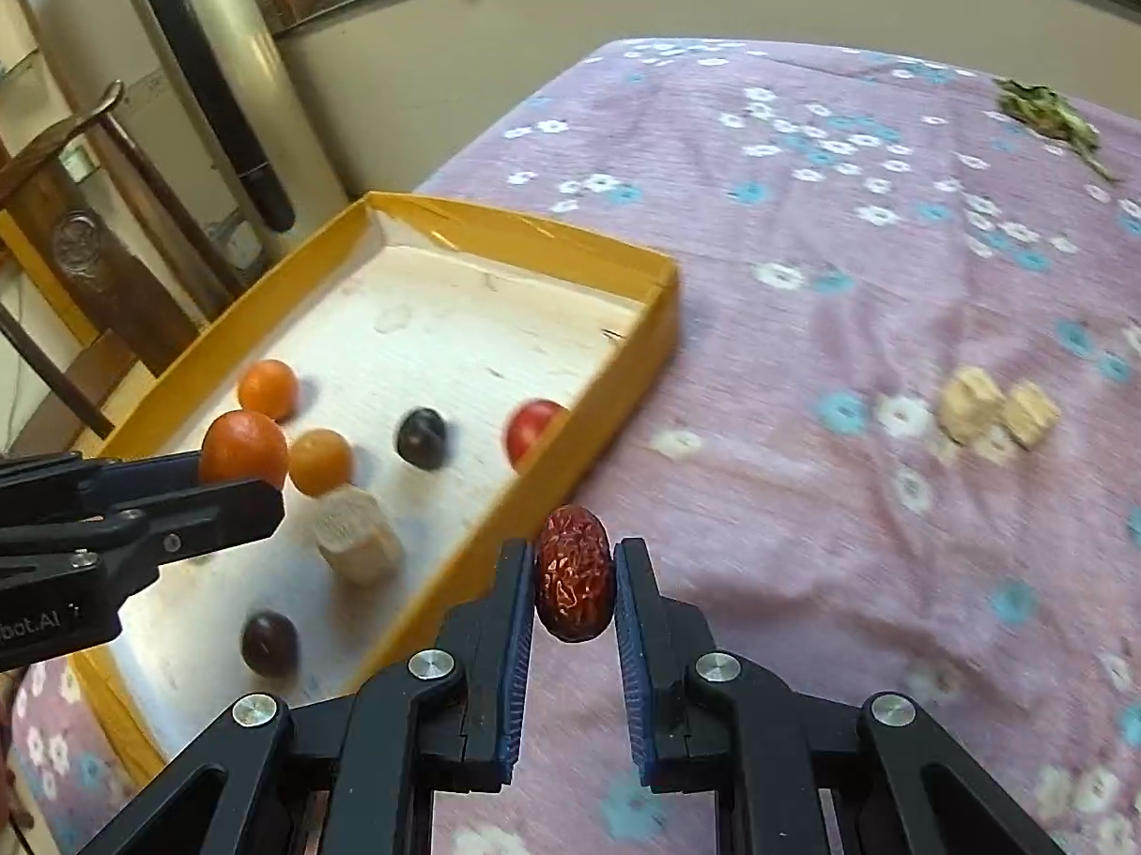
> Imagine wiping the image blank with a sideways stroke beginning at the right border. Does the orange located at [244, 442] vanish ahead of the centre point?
no
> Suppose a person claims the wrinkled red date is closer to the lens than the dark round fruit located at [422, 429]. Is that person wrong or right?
right
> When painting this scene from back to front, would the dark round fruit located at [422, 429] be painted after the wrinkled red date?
no
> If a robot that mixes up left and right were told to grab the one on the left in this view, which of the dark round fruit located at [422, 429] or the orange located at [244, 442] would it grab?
the dark round fruit
